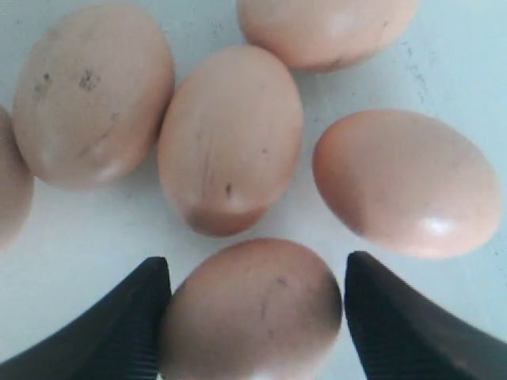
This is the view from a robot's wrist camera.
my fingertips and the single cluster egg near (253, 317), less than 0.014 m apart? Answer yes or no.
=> no
